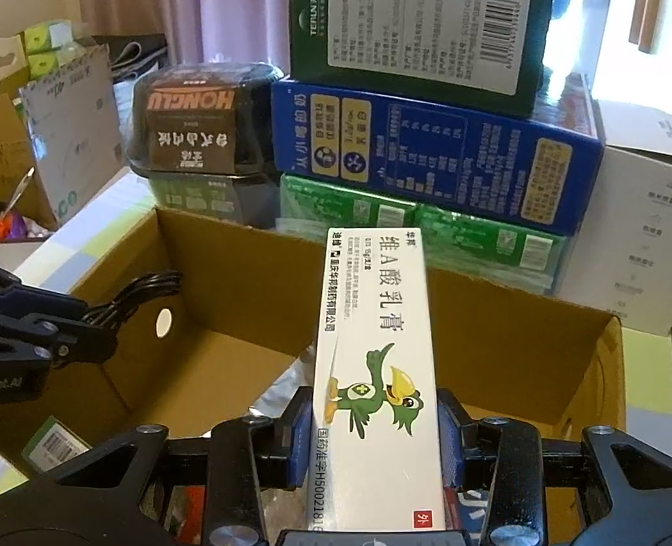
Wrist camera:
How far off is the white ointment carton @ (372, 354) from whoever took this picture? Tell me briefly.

Estimated at 0.143 metres.

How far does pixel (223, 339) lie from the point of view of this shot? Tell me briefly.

Roughly 0.412 metres from the viewpoint.

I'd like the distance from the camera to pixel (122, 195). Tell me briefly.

Roughly 0.608 metres.

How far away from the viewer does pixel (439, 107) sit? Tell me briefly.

0.351 metres from the camera.

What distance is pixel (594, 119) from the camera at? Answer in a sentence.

I'd estimate 0.353 metres.

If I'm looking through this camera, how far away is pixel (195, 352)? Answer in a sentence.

Pixel (195, 352) sits about 0.404 metres away.

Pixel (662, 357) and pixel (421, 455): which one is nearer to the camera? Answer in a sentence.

Pixel (421, 455) sits closer.

